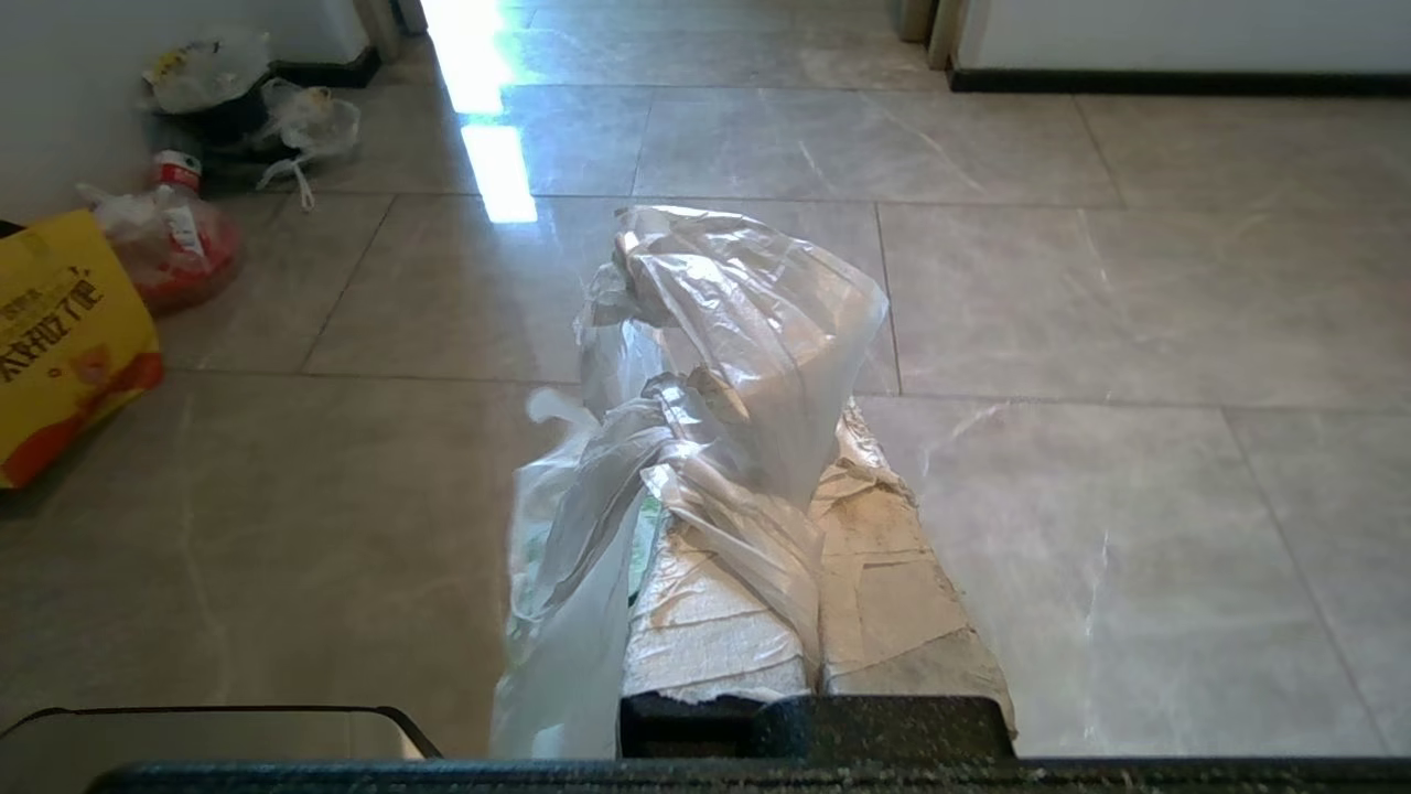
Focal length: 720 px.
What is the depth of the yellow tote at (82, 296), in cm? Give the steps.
Real size ~ 27.6 cm
Edges: (82, 208), (82, 435)
Size in pixels = 435 - 208 = 227 px
Distance from the camera = focal length * real size / size in pixels = 720 * 27.6 / 227 = 87.5 cm
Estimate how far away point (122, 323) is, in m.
0.904
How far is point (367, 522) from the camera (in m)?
0.827
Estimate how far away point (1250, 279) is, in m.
1.053
